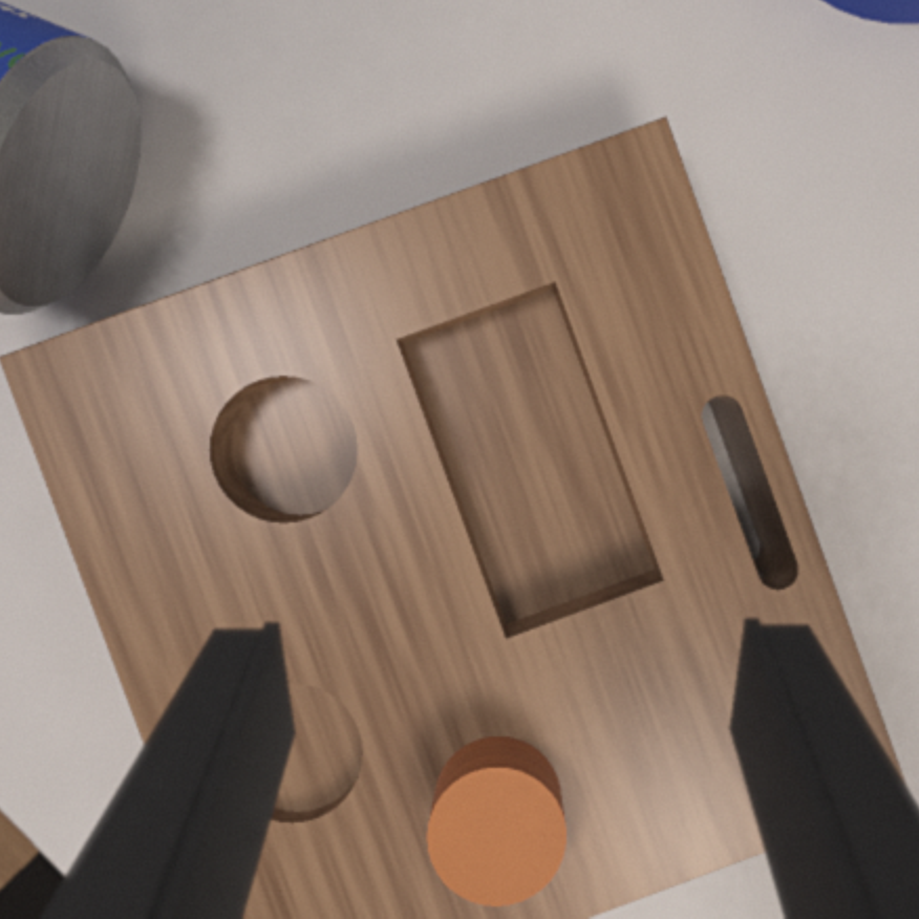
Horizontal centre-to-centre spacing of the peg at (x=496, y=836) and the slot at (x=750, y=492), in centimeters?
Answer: 10.5
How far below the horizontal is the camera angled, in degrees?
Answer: 85
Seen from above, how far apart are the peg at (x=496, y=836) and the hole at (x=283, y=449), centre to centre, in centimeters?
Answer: 10.8
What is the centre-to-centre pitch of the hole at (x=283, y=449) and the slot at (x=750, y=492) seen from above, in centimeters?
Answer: 12.3
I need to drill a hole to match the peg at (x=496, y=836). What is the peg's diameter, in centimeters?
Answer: 3.4
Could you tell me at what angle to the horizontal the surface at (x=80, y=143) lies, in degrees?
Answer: 90
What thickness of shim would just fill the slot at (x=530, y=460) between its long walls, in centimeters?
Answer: 4.5
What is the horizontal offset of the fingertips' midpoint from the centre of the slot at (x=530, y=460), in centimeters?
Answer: 1.3
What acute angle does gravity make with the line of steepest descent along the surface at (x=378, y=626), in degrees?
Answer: 90
